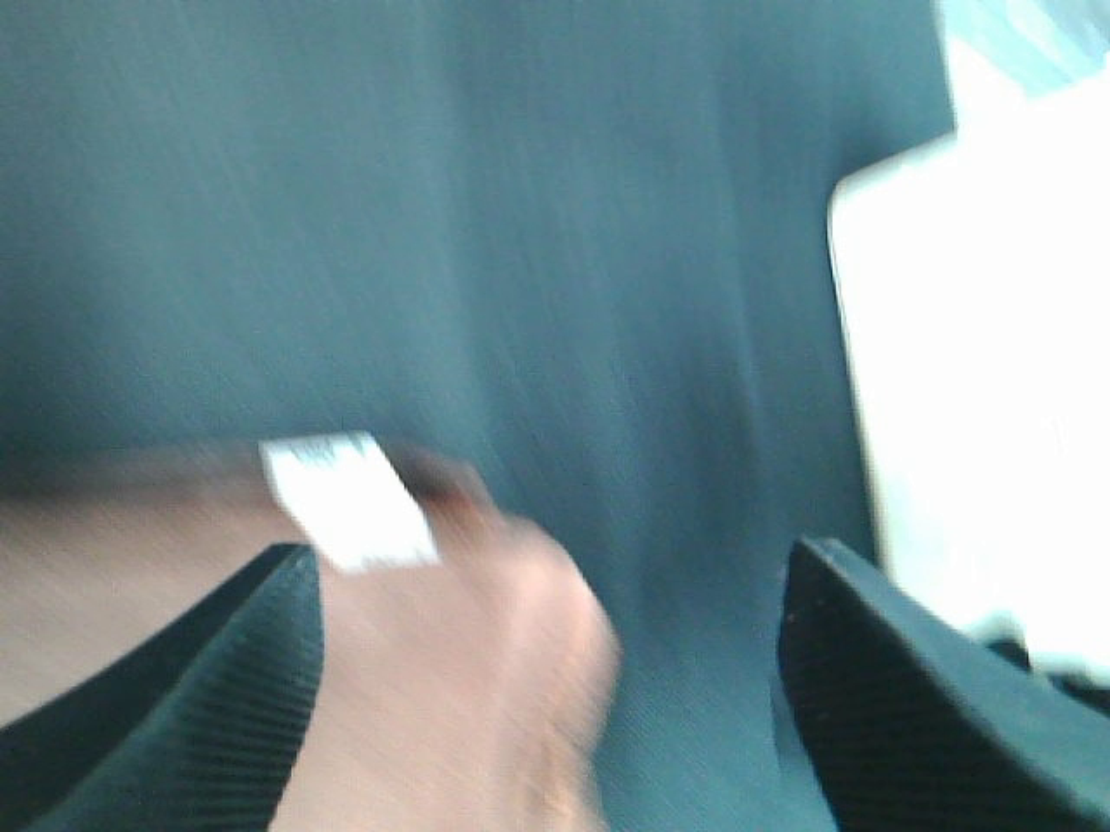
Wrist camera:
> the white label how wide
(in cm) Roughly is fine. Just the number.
3
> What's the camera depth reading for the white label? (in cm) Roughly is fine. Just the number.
25
